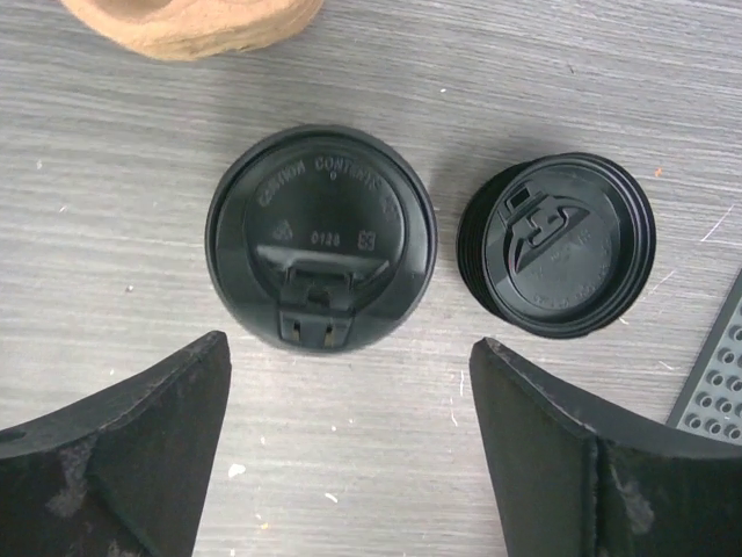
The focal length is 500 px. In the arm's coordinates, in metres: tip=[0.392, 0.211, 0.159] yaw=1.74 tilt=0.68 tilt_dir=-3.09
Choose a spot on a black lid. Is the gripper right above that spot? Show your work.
Black lid: pixel (322, 229)
Going straight down, the gripper lands at: (340, 312)
Offset right in the picture ≈ -0.006 m
Offset up in the picture ≈ 0.030 m
Picture right, in the arm's axes = (cos(yaw), sin(yaw)) = (cos(1.74), sin(1.74)) = (-0.168, 0.986)
Picture up, in the arm's axes = (-sin(yaw), cos(yaw)) = (-0.986, -0.168)
Move = offset right × picture right + offset up × picture up = -0.006 × (-0.168, 0.986) + 0.030 × (-0.986, -0.168) = (-0.029, -0.011) m
New position = tip + move = (0.392, 0.211) + (-0.029, -0.011) = (0.363, 0.200) m
Distance to move = √((-0.029)² + (-0.011)²) = 0.031 m
Lined up (within 0.02 m)? 0.031 ≥ 0.02, so no
